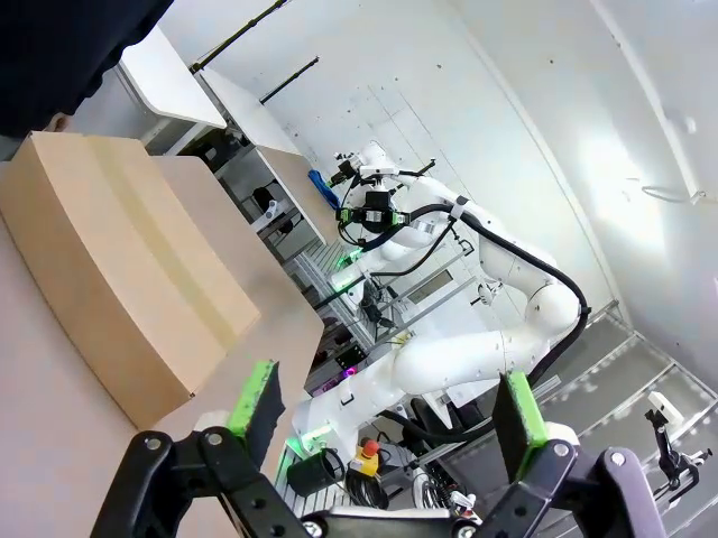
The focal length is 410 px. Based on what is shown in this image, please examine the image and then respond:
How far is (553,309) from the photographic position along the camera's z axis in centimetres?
70.7

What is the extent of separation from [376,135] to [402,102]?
1.084 ft

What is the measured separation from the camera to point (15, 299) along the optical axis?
1.080 ft

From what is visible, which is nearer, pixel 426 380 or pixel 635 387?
pixel 426 380

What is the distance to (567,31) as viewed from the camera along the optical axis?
1.771 metres

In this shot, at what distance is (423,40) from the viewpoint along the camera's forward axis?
278.9cm

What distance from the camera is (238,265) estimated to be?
878mm

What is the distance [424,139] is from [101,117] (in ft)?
7.824

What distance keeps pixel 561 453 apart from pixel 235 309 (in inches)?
20.17

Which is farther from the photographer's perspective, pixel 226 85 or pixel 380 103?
pixel 380 103

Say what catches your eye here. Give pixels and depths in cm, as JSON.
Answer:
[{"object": "box", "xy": [122, 279], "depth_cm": 37.8}]

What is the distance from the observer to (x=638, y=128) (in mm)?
1737

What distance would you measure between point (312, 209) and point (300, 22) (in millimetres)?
1774

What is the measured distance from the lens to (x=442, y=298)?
76.15 inches

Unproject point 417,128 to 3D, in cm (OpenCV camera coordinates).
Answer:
(45.1, -114.5, 301.8)

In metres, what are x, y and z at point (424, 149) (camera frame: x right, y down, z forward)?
(0.507, -0.985, 3.070)

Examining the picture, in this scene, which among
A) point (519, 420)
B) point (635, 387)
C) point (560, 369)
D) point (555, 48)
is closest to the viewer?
point (519, 420)

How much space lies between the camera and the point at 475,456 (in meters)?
2.831
